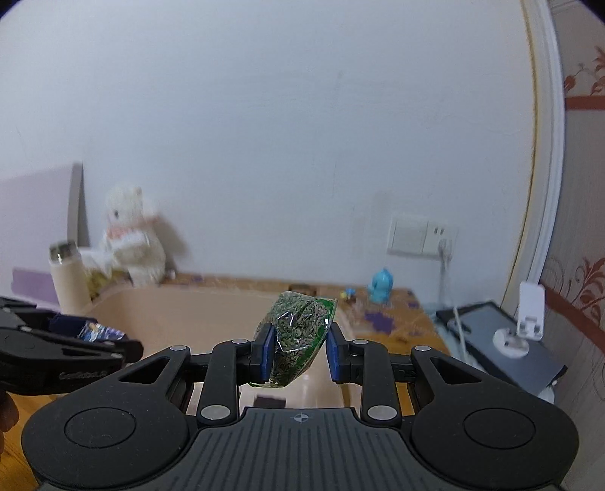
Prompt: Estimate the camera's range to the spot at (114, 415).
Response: 4.8 centimeters.

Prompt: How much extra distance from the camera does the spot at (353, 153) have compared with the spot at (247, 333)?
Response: 19.7 centimeters.

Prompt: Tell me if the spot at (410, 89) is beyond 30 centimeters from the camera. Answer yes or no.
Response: Yes.

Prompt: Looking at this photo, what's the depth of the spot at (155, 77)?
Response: 47.1 centimeters.

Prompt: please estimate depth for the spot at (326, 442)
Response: 4.8 centimeters.

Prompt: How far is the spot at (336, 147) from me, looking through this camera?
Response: 53.8 centimeters.

